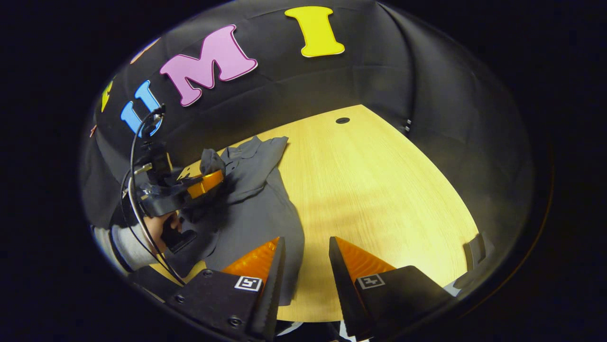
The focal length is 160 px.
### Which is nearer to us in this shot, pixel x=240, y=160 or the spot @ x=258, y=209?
spot @ x=258, y=209

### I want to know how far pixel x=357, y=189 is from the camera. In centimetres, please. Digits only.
29.1

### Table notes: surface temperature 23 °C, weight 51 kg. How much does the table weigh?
The table weighs 51 kg.

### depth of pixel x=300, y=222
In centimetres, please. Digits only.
27.2

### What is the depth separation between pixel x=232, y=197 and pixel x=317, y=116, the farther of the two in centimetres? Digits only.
23.9

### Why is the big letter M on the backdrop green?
The letter M isn't green; it's pink.

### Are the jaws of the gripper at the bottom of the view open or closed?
The gripper is open, with a clear gap between its two jaws.

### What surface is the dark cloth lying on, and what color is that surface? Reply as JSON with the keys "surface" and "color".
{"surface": "wooden table", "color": "light yellowish tan"}

